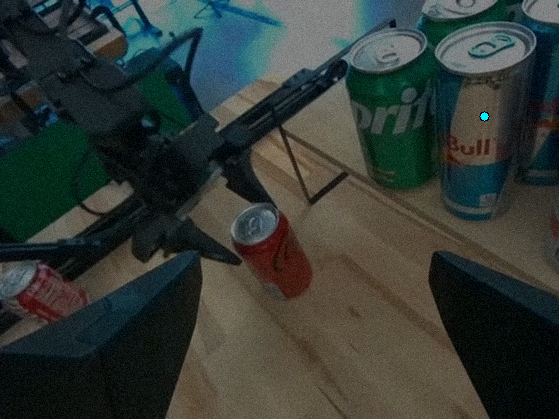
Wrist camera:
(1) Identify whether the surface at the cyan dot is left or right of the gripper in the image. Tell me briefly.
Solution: Confirmed: right.
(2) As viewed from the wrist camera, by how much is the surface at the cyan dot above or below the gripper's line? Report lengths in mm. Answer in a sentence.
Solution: It's 28 millimetres up.
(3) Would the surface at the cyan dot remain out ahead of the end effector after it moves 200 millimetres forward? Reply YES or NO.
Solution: NO
